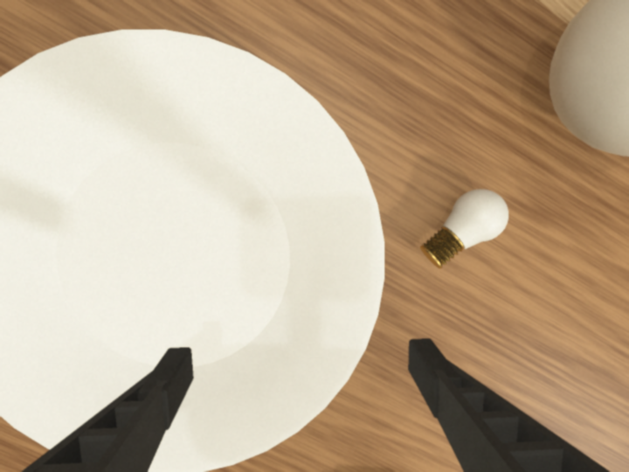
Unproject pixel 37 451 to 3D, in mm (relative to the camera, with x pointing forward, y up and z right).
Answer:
(190, -103, -132)

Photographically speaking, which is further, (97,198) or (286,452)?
(286,452)

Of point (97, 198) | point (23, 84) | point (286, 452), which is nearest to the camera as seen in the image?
point (23, 84)

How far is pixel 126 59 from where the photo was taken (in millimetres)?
152

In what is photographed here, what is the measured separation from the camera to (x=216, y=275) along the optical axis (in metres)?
0.181

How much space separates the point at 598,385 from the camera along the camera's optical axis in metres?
0.206

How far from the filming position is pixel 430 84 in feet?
0.592

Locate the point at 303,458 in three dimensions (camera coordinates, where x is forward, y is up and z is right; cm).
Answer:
(20.0, -11.2, -0.5)

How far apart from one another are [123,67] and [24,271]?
0.314 feet

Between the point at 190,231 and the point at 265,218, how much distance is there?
0.110 ft

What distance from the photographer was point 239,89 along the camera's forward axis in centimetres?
15.8

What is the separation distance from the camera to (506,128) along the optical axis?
0.609 feet

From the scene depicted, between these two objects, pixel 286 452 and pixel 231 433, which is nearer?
pixel 231 433

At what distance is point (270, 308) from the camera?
185 millimetres

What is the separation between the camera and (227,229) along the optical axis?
7.03 inches

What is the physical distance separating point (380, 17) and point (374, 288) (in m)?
0.118

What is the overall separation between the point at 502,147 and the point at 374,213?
0.248 ft
